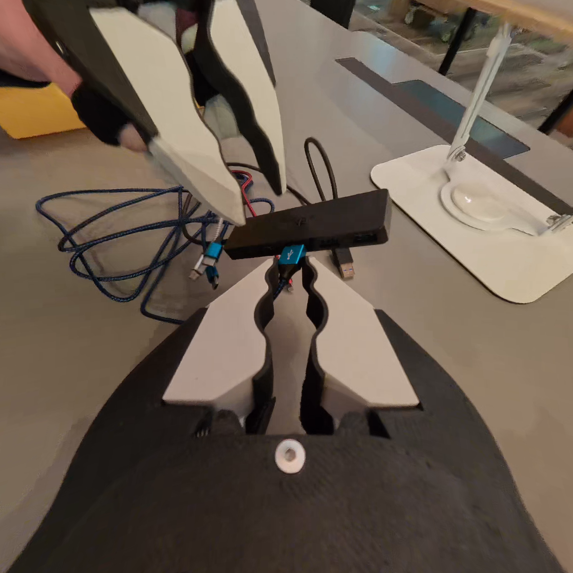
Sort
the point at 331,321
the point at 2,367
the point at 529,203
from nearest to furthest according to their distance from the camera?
the point at 331,321, the point at 2,367, the point at 529,203

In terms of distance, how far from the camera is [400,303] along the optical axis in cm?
22.6

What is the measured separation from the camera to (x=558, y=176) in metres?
0.34

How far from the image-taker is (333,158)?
335mm

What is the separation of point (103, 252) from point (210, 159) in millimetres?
181

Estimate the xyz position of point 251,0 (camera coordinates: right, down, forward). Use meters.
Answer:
(-0.017, -0.146, 0.126)

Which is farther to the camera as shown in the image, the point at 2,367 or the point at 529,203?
the point at 529,203

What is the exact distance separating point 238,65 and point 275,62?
48.8 cm

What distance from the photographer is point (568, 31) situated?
15.9 cm

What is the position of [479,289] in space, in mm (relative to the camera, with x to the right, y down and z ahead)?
(186, 3, 238)

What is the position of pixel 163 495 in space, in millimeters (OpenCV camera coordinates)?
(-21, 37, 45)

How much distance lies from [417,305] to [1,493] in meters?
0.31

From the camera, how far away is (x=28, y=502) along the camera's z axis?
0.477 ft

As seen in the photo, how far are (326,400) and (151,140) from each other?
0.402ft

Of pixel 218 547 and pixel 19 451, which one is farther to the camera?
pixel 19 451

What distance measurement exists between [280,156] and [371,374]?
0.13 meters

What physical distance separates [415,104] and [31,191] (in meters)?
0.57

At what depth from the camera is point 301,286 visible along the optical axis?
0.753 feet

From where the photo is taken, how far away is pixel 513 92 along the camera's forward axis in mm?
2141

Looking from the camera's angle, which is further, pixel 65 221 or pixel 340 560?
pixel 65 221

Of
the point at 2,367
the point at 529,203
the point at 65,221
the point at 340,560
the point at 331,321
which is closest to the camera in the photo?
the point at 340,560

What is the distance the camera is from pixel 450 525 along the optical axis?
0.135 feet

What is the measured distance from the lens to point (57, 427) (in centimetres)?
16.4
